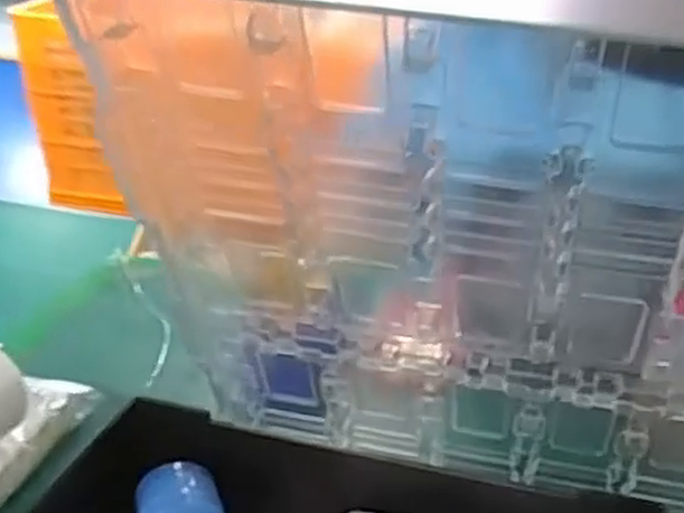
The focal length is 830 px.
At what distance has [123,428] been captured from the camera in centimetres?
39.0

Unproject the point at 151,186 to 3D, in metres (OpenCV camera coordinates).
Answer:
(-0.065, -0.023, 0.304)

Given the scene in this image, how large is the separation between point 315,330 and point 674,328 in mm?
142

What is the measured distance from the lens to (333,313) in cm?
33.4

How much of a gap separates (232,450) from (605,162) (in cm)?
25.5

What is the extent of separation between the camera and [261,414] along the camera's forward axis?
39.2cm

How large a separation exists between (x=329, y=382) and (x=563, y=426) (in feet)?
0.347

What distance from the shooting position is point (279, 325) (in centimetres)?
34.5

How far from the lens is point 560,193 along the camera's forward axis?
0.836ft

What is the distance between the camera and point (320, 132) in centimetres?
26.9

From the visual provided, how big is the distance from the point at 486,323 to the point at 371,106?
10.1 centimetres

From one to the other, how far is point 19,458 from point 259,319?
0.777ft

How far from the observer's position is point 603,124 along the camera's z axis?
237mm

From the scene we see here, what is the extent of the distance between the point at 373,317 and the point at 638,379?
0.350 ft

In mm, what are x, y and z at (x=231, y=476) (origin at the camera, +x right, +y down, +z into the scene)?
(-56, 112, 419)

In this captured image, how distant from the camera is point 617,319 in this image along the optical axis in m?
0.293

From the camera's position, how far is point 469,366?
328 mm

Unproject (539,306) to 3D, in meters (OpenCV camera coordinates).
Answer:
(0.071, 0.018, 0.294)
